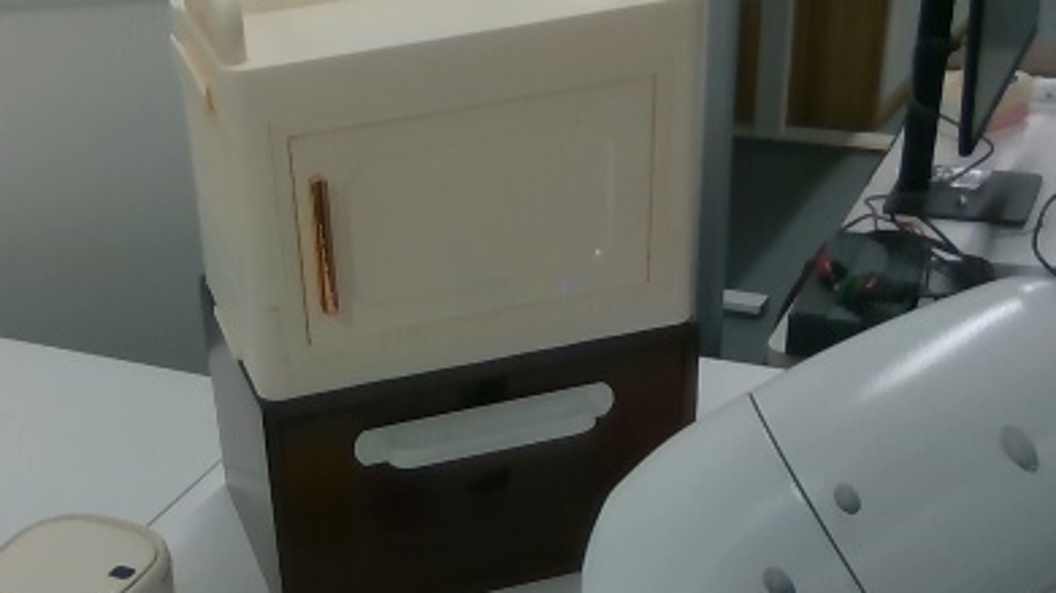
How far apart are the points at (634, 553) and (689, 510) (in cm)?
2.3
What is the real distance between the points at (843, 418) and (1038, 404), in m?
0.057
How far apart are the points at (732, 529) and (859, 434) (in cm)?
4.9
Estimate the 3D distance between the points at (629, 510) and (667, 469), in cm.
1.9
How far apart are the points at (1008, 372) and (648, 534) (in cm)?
12.1
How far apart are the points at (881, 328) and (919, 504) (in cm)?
6.9
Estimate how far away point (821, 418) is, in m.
0.530
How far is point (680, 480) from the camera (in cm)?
55.0
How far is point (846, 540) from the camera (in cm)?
51.9
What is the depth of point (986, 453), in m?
0.508
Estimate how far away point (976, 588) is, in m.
0.522
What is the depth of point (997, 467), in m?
0.507
